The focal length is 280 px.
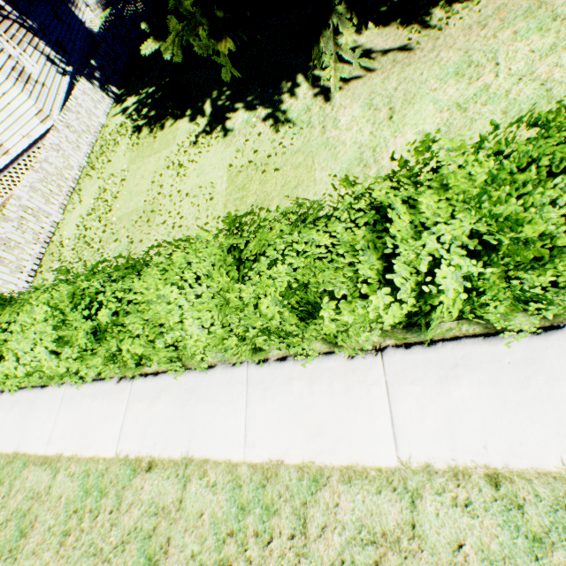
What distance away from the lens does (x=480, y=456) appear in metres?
2.54

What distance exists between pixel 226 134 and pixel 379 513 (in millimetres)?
7651

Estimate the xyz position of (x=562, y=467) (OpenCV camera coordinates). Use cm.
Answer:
(228, 150, 230)

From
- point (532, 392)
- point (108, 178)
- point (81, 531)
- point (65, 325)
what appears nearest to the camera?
point (532, 392)

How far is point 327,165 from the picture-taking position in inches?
199

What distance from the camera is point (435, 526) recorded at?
8.08 ft

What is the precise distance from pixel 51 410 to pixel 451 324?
679cm

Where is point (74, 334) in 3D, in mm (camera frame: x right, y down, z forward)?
(-2271, 564, 3086)

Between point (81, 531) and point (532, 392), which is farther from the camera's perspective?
point (81, 531)

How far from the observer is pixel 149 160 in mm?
8297

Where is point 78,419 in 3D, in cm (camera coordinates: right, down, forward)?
(-353, 235, 488)

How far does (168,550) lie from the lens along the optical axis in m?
3.32

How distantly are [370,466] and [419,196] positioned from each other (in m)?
2.60

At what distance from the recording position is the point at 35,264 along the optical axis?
27.7 feet

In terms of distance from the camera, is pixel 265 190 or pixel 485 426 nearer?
pixel 485 426

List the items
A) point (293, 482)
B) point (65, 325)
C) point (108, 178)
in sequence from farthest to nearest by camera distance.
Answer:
point (108, 178) → point (65, 325) → point (293, 482)

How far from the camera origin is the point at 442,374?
2.92 meters

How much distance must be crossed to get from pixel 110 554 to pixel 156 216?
19.9 feet

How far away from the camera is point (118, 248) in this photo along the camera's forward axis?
692 centimetres

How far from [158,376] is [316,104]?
608cm

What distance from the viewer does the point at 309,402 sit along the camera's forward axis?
11.0 feet

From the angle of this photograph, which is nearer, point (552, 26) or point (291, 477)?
point (291, 477)

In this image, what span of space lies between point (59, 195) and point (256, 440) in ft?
36.6
